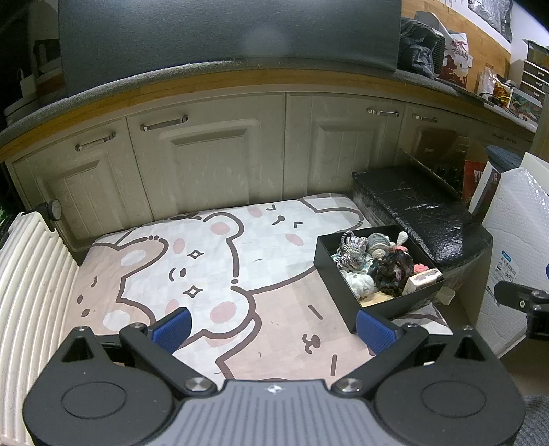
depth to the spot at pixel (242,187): 63.1cm
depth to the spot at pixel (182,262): 51.7cm
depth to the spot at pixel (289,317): 42.2cm
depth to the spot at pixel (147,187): 55.2cm
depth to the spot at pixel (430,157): 68.8cm
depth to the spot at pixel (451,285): 50.4cm
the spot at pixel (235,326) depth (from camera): 40.9cm
